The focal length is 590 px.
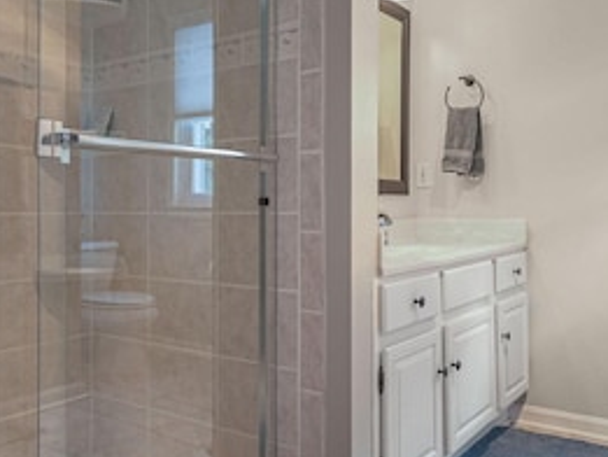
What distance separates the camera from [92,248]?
1736 millimetres

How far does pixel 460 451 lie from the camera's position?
2.11 metres

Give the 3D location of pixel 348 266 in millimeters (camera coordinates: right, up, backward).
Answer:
(128, -100, -1547)

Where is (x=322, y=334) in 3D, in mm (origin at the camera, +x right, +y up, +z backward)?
(64, -285, -1602)

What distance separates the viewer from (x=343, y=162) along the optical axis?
61.3 inches

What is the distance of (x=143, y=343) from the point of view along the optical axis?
1871 millimetres

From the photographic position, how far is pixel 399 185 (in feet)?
9.10

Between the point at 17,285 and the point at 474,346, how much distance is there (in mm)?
1559

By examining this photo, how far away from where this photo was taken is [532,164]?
2.56m

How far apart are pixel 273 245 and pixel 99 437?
78 cm

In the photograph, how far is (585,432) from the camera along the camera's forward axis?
96.4 inches

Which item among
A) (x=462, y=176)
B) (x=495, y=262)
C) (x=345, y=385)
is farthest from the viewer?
(x=462, y=176)

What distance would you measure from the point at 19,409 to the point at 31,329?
25 centimetres

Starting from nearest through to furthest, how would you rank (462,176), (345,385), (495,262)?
(345,385)
(495,262)
(462,176)

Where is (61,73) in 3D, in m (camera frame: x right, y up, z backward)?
(-0.64, 0.42, -1.73)

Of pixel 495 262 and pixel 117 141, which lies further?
pixel 495 262

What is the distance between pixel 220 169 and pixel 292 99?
0.28m

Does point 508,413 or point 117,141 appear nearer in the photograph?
point 117,141

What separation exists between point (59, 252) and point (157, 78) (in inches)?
22.2

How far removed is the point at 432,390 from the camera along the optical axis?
74.1 inches

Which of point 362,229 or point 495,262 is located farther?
point 495,262

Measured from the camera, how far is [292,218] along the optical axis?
1.66 metres

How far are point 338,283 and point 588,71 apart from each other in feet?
5.29
